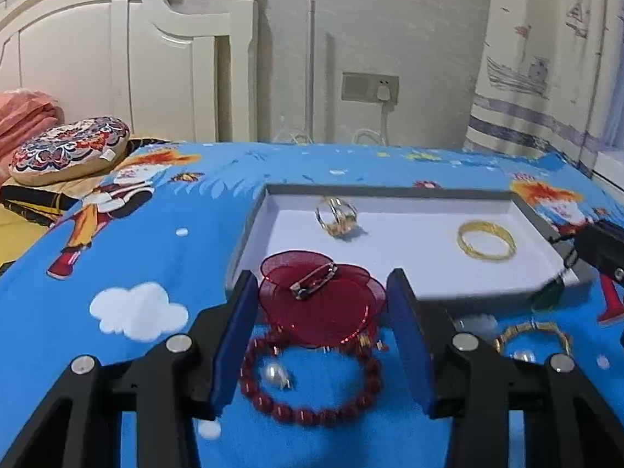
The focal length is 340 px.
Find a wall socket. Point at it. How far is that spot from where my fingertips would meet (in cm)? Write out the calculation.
Where the fingertips would meet: at (322, 284), depth: about 13.1 cm
Wall socket: at (358, 85), depth: about 100.9 cm
Ahead = object depth - fingertip depth = 100.9 - 13.1 = 87.8 cm
Right of the fingertips: about 11.2 cm
Down from the fingertips: about -37.5 cm
Distance = sqrt(ahead^2 + right^2 + down^2) = sqrt(87.8^2 + 11.2^2 + (-37.5)^2) = 96.1 cm
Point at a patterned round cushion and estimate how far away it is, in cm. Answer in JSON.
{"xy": [84, 148], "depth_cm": 65.7}
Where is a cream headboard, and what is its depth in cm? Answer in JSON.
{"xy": [96, 38], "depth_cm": 89.7}
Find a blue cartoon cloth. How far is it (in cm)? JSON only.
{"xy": [130, 266], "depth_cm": 26.6}
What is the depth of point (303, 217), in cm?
35.2
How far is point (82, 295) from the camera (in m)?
0.223
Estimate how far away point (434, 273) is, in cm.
27.3
